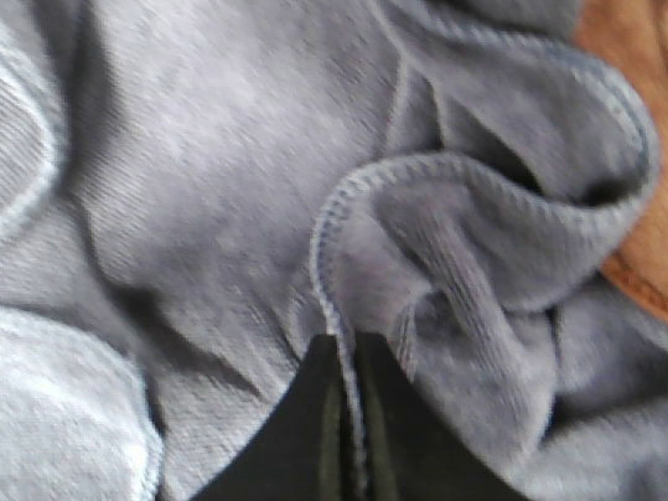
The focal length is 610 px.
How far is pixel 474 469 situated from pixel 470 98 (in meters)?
0.070

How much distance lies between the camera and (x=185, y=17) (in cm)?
13.9

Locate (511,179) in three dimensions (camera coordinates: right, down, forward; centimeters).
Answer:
(3.8, -1.5, 12.9)

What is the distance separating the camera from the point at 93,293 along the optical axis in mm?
147

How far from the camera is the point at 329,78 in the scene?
0.465 ft

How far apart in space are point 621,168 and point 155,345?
11.3 cm

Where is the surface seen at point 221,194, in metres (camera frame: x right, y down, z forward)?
(-0.028, -0.014, 0.150)

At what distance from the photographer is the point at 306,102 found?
143 mm

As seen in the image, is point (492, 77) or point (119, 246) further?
point (119, 246)

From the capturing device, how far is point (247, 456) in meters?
0.078

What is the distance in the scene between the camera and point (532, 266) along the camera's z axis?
135mm

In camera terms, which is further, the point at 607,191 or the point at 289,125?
the point at 289,125

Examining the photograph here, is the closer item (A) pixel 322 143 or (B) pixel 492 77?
(B) pixel 492 77

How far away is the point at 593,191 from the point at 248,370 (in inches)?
3.67

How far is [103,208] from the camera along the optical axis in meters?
0.149

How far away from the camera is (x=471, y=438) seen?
15.3cm

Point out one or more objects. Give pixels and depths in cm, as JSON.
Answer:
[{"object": "dark grey-blue terry towel", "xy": [223, 159], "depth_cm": 14.7}]

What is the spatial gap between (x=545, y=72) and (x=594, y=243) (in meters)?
0.036
